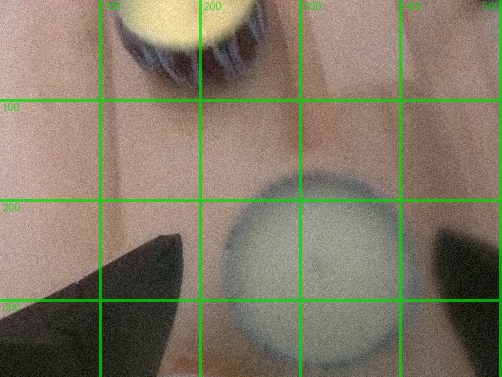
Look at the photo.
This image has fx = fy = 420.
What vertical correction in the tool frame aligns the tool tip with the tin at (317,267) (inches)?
0.7 inches down
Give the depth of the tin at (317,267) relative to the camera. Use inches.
Around 5.2 inches
